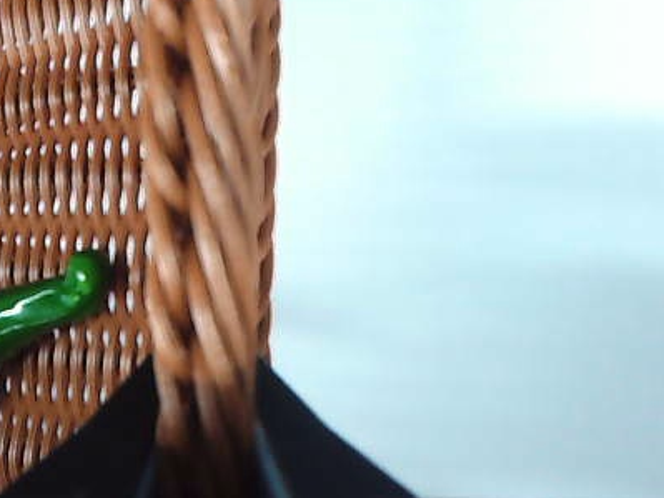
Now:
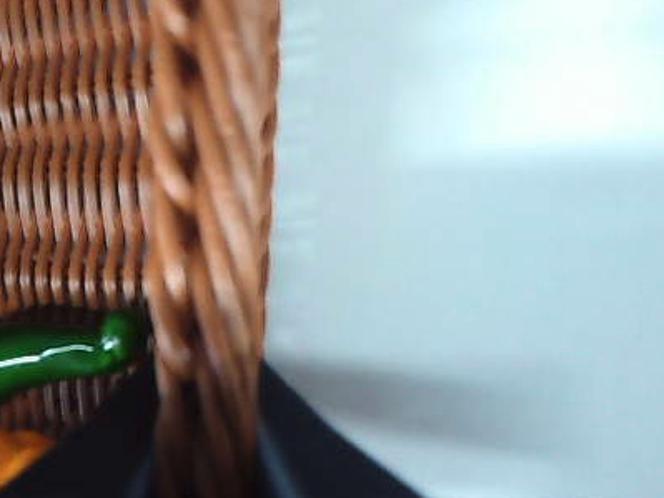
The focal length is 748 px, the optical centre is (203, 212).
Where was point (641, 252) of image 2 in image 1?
[615, 287]
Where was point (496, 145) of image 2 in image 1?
[535, 210]
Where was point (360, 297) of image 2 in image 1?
[429, 292]
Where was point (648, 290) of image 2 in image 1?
[615, 311]
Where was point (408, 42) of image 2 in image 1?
[488, 138]
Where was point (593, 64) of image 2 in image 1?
[603, 170]
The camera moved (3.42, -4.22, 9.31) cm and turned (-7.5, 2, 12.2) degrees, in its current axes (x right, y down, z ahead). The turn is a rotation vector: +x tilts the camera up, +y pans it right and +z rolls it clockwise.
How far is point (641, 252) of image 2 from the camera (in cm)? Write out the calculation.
Same point in image 1: (615, 287)
Lens distortion: small
With the camera's turn undone = (615, 287) rotated by (7.5, -2, -12.2) degrees = (579, 105)
Disparity in y = 105 − 252 = -147 px
Pixels from centre = 105 − 212 = -107 px
Depth = (focal length × move down − pixels from centre × move ahead) ÷ disparity = (748 × (-4.22) − (-107) × 9.31) ÷ (-147) = (-3156.56 − (-996.17)) ÷ (-147) = -2160.39 ÷ (-147) = 14.7 cm
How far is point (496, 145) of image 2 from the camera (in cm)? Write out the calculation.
Same point in image 1: (535, 210)
Lens distortion: small
With the camera's turn undone = (535, 210) rotated by (7.5, -2, -12.2) degrees = (491, 45)
Disparity in y = 45 − 145 = -100 px
Pixels from centre = 45 − 212 = -167 px
Depth = (focal length × move down − pixels from centre × move ahead) ÷ disparity = (748 × (-4.22) − (-167) × 9.31) ÷ (-100) = (-3156.56 − (-1554.77)) ÷ (-100) = -1601.79 ÷ (-100) = 16.0 cm
